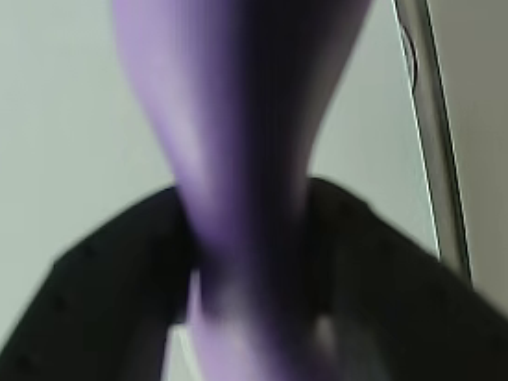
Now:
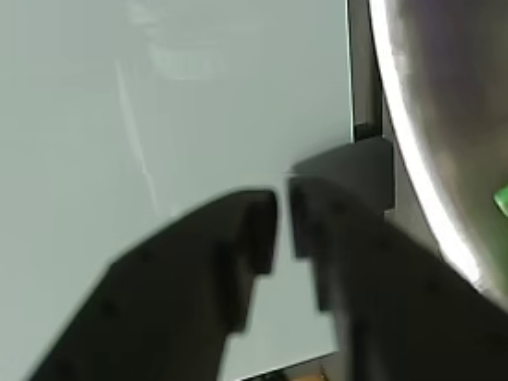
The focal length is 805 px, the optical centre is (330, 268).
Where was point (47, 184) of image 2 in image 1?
out of view
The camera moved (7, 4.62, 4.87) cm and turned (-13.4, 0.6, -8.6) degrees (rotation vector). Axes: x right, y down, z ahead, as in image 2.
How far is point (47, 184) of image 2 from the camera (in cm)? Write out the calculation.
Match in image 1: out of view, so can't triangulate
Estimated depth ≈ 47.1 cm
